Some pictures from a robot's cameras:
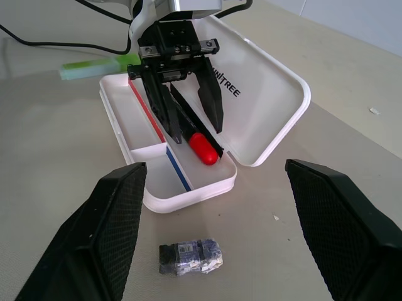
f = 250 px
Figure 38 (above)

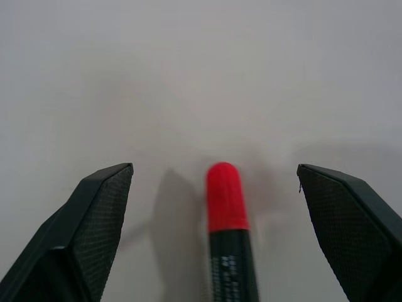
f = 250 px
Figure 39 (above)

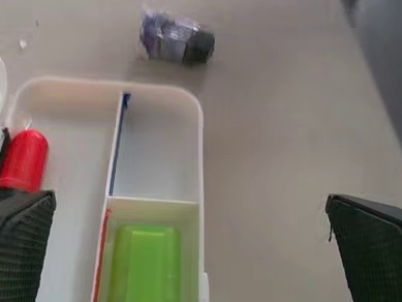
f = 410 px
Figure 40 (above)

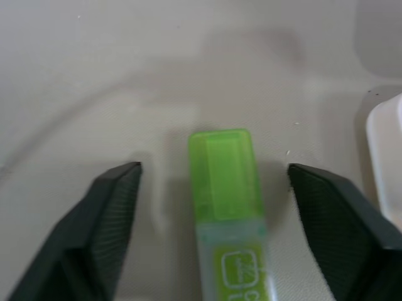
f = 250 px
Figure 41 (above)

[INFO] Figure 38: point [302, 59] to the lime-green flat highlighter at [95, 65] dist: 14.6 inches.
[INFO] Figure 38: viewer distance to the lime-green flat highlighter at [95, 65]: 13.2 inches.
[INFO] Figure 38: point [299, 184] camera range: 3.6 inches.
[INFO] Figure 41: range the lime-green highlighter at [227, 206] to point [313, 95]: 2.7 inches.
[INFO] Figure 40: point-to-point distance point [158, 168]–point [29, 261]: 4.2 inches.
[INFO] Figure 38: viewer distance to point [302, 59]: 18.6 inches.
